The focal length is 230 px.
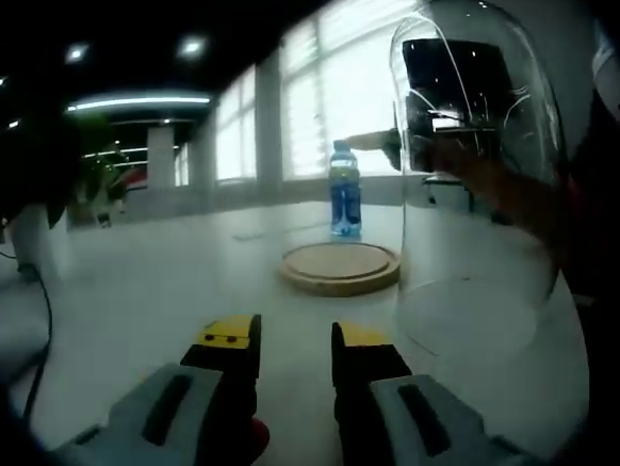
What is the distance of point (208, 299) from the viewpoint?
244mm

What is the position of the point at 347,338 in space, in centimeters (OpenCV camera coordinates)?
(1.7, 4.7, 9.2)

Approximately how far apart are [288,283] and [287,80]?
2.577m

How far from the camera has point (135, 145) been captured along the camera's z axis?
3535mm

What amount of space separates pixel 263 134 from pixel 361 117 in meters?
1.543

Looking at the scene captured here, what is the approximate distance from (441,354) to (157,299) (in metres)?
0.311

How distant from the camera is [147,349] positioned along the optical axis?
0.451 ft

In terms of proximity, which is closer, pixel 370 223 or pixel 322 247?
pixel 322 247

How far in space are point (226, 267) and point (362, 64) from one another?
5.950 feet

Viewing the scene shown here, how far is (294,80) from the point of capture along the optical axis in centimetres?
203.9

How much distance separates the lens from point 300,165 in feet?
7.374

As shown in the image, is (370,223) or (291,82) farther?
(291,82)

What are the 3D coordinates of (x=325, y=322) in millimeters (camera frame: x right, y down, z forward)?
(14, 82, 196)

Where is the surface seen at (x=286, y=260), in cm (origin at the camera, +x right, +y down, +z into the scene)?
(-3.6, 4.1, 33.4)

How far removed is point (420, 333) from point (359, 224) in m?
0.366

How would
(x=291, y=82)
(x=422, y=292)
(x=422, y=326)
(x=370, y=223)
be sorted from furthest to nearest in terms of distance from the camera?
(x=291, y=82) > (x=370, y=223) > (x=422, y=292) > (x=422, y=326)

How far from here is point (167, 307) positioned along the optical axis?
8.44 inches

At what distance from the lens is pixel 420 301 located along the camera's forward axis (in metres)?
0.211

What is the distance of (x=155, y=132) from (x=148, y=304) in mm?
5209

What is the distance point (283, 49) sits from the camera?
2049mm

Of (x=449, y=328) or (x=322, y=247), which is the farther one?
(x=322, y=247)

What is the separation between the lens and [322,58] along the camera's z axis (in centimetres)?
167.3

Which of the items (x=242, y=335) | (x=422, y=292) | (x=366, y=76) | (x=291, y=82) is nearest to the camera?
(x=242, y=335)
